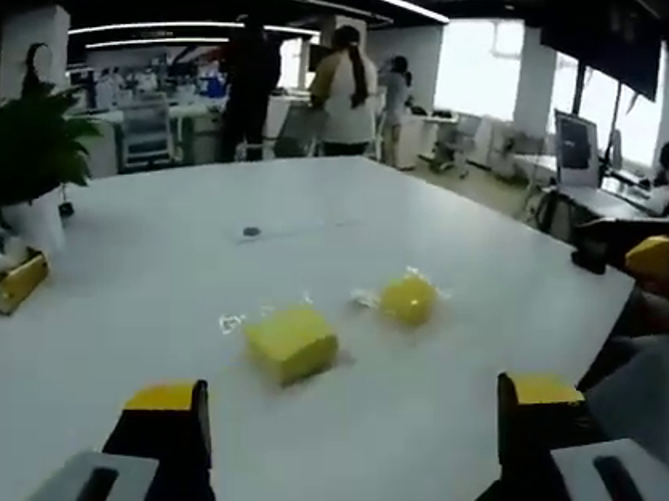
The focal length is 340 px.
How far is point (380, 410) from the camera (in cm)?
31.7
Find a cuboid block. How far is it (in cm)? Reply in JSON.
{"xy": [290, 340], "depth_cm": 35.0}
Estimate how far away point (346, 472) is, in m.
0.24
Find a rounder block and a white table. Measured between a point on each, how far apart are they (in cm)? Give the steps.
Rounder block: pixel (410, 300), depth ≈ 45.4 cm
White table: pixel (76, 336), depth ≈ 31.8 cm
Gap across the image ≈ 44.7 cm
Depth gap = 45.4 - 31.8 = 13.6 cm
Distance = sqrt(gap across the image^2 + depth gap^2) = sqrt(44.7^2 + 13.6^2) = 46.7 cm
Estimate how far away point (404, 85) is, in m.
3.61
